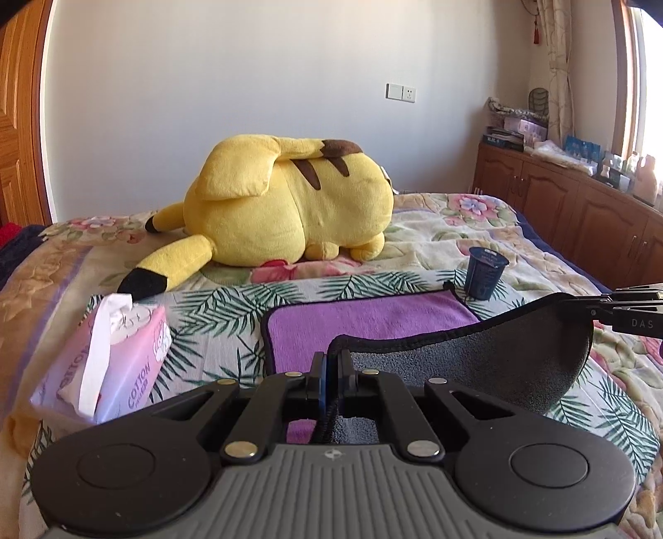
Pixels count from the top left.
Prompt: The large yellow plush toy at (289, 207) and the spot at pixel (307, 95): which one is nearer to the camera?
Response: The large yellow plush toy at (289, 207).

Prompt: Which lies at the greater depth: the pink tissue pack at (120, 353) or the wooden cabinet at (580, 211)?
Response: The wooden cabinet.

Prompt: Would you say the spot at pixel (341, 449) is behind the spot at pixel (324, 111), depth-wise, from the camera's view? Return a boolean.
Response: False

